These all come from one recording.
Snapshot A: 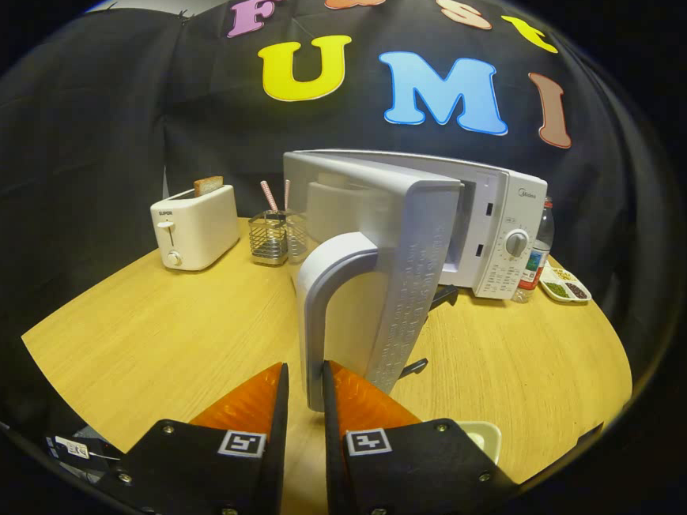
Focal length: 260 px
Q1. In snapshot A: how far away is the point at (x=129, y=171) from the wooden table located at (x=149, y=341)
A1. 29.7 inches

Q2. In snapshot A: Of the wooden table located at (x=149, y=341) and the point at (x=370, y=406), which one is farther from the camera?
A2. The wooden table located at (x=149, y=341)

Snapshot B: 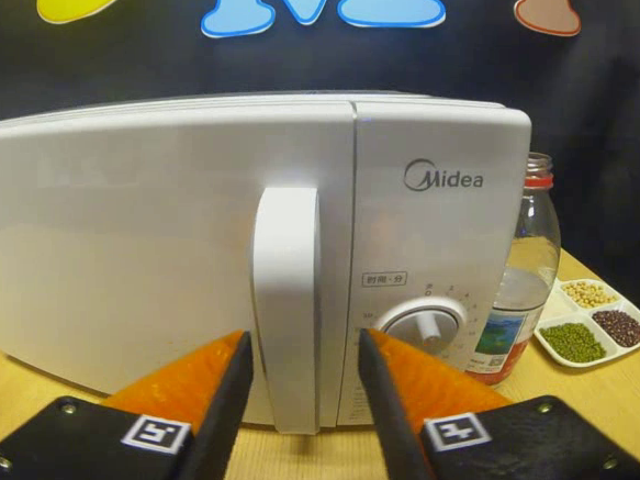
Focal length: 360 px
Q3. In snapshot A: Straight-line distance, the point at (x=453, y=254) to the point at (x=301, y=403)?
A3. 14.6 inches

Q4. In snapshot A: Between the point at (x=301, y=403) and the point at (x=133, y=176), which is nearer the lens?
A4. The point at (x=301, y=403)

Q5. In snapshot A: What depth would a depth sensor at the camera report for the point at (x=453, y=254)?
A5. 17.5 inches

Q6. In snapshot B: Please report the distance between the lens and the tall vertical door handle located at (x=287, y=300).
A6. 4.4 inches

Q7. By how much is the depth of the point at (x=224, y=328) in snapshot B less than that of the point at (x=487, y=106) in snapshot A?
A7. 14.0 inches

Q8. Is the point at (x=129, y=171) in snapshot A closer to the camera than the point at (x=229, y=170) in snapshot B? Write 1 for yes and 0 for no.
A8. 0

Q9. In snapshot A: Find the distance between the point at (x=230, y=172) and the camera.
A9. 30.7 inches

